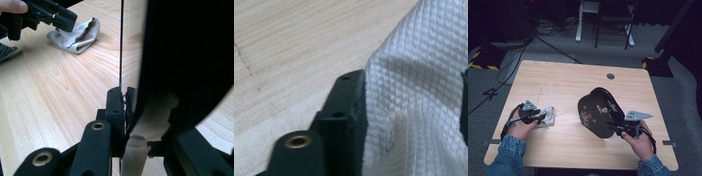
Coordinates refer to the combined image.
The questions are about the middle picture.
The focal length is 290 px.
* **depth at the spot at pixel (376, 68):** 112mm
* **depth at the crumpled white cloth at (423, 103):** 108mm
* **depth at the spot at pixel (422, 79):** 108mm
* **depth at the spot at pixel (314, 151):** 70mm
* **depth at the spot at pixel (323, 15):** 177mm
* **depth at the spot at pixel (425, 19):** 107mm
